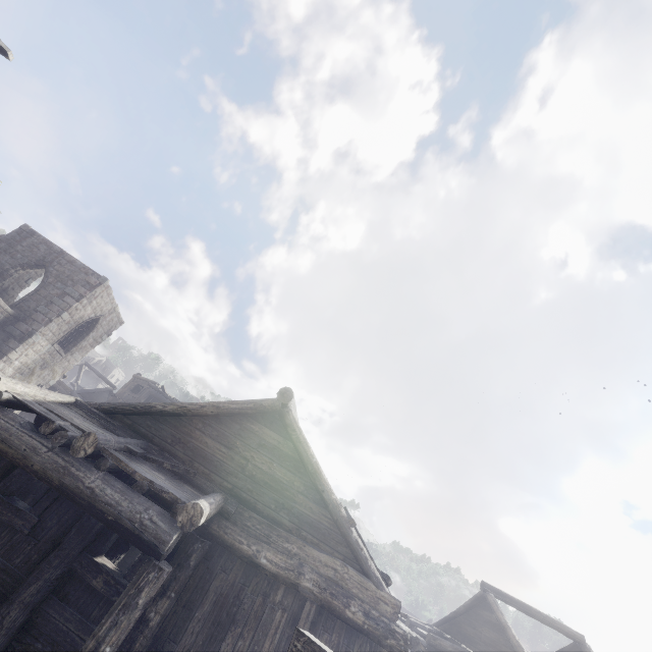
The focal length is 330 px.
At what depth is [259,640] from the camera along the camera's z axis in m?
6.25

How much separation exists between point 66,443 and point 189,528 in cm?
264

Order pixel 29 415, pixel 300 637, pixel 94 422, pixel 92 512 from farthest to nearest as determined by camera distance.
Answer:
pixel 29 415 > pixel 94 422 > pixel 92 512 > pixel 300 637

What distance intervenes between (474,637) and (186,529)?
58.8ft

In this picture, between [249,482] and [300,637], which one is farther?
[249,482]

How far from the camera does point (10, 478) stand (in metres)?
6.93

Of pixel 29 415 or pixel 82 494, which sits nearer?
pixel 82 494

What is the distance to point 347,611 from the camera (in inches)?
263

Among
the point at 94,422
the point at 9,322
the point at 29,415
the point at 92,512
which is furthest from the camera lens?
the point at 29,415

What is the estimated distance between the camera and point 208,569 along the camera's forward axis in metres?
6.77

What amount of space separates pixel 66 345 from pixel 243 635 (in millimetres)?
22014

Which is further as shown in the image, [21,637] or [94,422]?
[94,422]

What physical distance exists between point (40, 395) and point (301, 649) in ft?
24.5

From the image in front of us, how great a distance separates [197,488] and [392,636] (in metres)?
5.09

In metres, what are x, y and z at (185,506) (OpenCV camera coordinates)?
(-2.33, 3.01, 5.42)

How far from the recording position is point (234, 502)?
297 inches

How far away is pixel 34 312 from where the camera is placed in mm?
18094

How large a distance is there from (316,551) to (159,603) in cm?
312

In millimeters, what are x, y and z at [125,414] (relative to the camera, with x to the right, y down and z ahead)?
(-5032, 2215, 8195)

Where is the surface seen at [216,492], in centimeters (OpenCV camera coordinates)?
(-247, 376, 736)

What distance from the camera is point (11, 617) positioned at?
18.4ft

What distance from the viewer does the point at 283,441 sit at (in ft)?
27.3

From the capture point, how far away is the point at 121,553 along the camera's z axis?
329 inches
